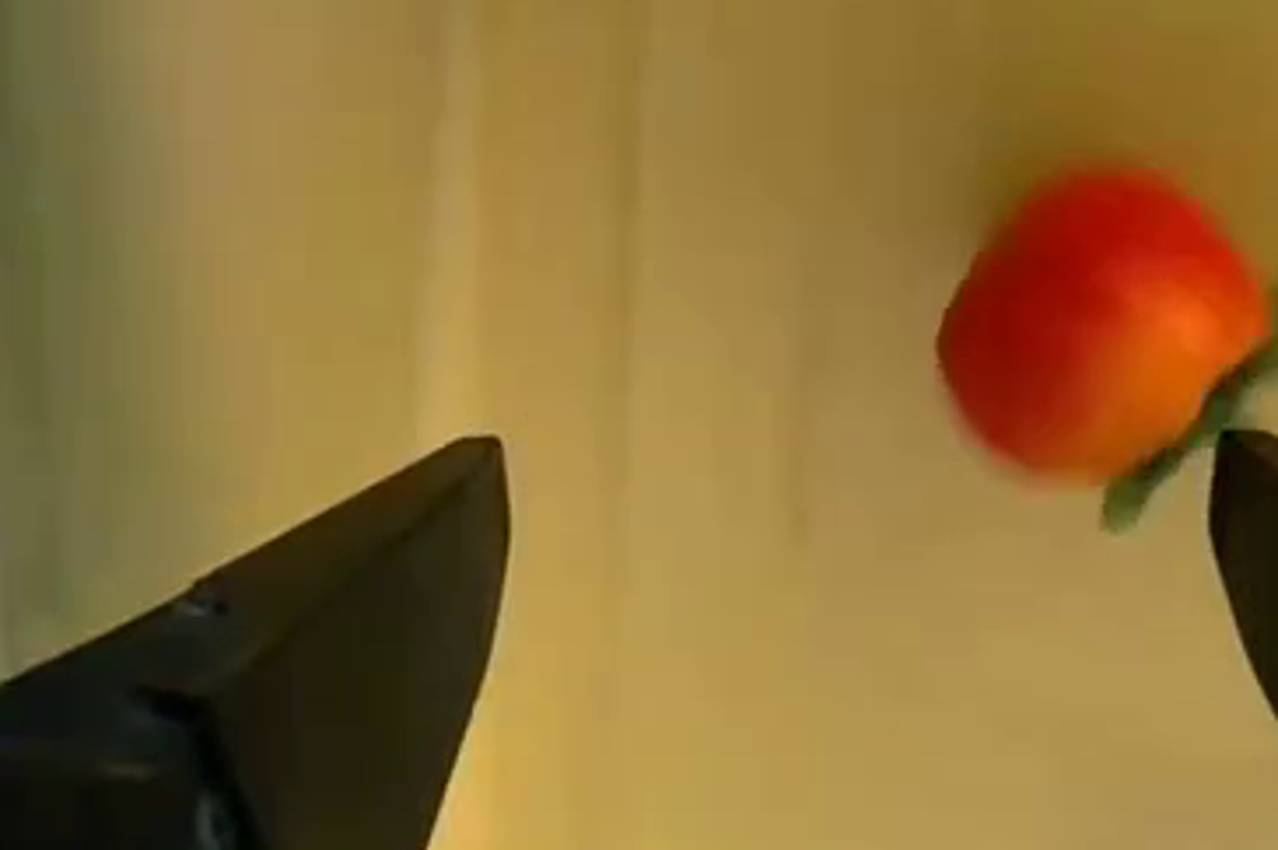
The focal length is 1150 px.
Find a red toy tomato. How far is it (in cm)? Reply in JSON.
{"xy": [1115, 330], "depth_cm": 11.6}
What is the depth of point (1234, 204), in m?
0.128
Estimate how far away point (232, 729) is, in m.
0.062
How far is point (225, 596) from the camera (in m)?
0.073
